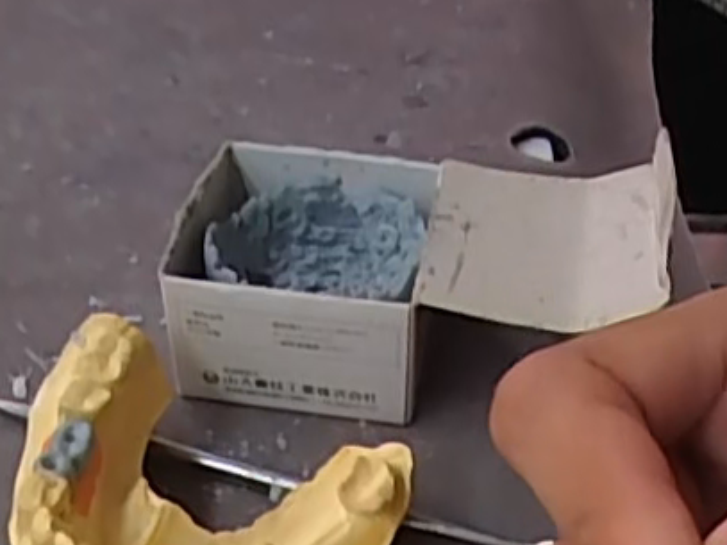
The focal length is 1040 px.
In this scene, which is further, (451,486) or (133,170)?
(133,170)

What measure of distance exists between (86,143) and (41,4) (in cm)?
10.4

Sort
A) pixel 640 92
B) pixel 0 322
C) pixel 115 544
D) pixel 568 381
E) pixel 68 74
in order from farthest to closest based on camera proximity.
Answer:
pixel 640 92, pixel 68 74, pixel 0 322, pixel 115 544, pixel 568 381

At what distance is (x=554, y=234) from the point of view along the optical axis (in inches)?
9.11

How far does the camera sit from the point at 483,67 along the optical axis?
1.191ft

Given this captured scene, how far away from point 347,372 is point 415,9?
20.8cm

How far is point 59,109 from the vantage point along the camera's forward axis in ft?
1.084

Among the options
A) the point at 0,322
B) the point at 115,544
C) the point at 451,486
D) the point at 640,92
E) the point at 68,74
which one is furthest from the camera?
the point at 640,92

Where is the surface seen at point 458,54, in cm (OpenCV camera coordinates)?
(3.4, -7.7, 36.8)

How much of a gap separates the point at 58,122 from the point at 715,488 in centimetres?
24.4

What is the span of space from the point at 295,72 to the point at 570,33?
0.394 feet

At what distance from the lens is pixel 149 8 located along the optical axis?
0.392m

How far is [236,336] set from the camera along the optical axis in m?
0.224

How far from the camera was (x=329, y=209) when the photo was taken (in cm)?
26.2

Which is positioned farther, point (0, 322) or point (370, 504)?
point (0, 322)

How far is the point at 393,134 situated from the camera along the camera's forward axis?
32.8cm

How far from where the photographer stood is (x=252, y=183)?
10.34 inches

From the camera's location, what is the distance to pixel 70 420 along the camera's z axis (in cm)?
19.3

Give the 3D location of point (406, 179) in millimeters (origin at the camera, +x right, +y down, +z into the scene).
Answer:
(10, -22, 252)

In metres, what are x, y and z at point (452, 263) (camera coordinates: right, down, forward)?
(0.019, -0.002, 0.223)

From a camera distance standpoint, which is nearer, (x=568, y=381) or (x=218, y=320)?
(x=568, y=381)

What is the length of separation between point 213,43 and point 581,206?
0.581 ft

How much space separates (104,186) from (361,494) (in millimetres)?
148
